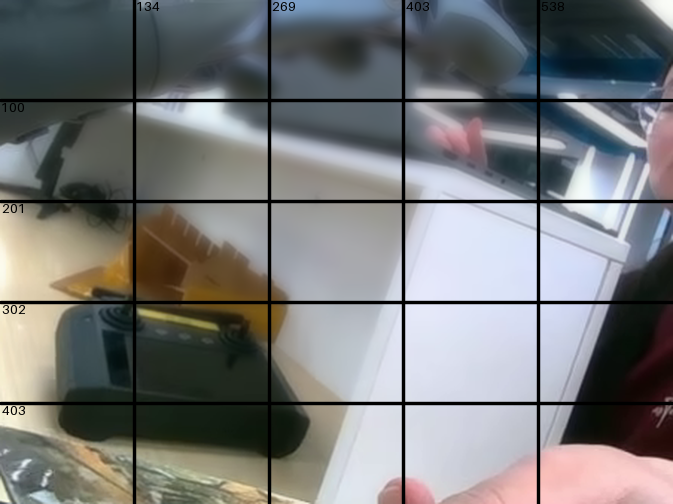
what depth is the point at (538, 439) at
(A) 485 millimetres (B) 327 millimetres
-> (A) 485 millimetres
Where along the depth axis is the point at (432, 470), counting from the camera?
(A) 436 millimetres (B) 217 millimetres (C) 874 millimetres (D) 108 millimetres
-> (A) 436 millimetres
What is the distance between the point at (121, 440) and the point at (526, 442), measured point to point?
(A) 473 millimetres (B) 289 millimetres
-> (B) 289 millimetres
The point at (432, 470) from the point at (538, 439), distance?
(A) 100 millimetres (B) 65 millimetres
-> (A) 100 millimetres
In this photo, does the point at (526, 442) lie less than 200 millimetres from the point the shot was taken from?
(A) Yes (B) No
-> (B) No
